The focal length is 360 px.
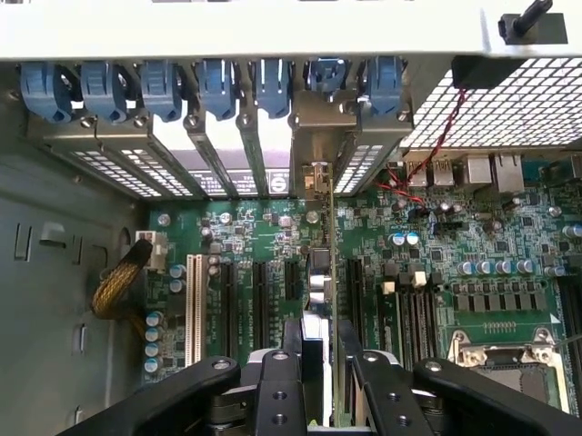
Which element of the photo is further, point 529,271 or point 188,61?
point 529,271

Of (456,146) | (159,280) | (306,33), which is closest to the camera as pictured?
(306,33)

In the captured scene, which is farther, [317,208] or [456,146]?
[317,208]

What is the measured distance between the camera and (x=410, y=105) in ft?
0.46

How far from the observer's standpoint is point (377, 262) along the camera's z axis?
0.784 ft

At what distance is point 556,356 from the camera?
22.9 cm

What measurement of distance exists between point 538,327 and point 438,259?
78 mm

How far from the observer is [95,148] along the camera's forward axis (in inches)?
5.77

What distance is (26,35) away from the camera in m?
0.10

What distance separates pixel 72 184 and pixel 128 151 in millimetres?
41

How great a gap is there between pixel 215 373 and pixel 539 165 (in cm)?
25.4

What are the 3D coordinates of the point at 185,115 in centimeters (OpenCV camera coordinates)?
(-4.1, -4.1, 13.8)

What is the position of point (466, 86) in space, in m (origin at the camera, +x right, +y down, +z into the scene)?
(0.061, -0.047, 0.124)

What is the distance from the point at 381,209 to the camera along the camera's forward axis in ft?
0.81

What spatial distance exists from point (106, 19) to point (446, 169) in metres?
0.21

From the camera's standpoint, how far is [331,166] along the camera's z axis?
0.602 feet

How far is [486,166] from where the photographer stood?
8.76 inches
